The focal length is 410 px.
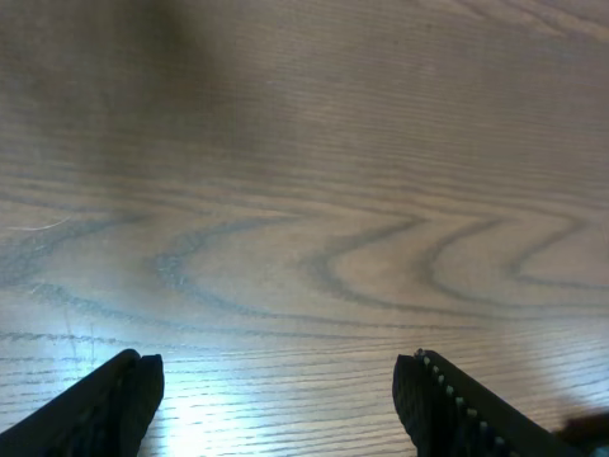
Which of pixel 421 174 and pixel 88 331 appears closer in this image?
pixel 88 331

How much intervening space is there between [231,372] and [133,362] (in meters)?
0.214

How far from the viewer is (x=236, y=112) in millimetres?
291

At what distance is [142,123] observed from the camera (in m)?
0.267

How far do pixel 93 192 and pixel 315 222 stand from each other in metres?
0.155

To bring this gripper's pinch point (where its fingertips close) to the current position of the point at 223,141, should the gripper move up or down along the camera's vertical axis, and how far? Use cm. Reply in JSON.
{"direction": "up", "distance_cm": 9.5}

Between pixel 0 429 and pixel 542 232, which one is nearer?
pixel 0 429

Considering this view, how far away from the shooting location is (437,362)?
0.285 feet

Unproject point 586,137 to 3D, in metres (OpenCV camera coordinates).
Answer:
(0.280, -0.090, 0.424)

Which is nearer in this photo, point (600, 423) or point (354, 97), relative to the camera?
point (354, 97)

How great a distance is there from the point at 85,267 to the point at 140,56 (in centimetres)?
14.3

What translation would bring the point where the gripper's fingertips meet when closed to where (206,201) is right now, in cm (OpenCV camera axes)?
(-6.2, -5.3, 18.8)

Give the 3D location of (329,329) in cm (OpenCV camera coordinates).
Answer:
(1.8, 7.7, 31.7)

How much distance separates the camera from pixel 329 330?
12.47 inches

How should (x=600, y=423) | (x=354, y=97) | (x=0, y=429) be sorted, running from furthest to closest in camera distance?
(x=600, y=423) → (x=354, y=97) → (x=0, y=429)

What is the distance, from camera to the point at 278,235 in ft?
0.991

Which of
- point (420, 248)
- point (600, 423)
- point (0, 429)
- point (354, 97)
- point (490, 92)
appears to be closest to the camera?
point (0, 429)

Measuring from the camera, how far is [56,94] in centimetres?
24.8

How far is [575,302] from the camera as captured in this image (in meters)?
0.416

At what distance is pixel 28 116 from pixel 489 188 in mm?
361

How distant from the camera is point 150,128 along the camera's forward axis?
0.883ft

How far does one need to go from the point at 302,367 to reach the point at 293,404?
0.028m

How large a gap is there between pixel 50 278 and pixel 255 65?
0.200 metres

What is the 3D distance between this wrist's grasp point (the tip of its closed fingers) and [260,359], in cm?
21.2

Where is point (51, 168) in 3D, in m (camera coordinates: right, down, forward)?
(-0.158, -0.038, 0.246)

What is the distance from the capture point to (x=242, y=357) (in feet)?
0.956

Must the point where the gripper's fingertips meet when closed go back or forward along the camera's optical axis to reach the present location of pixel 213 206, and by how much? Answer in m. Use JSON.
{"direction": "forward", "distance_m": 0.190}
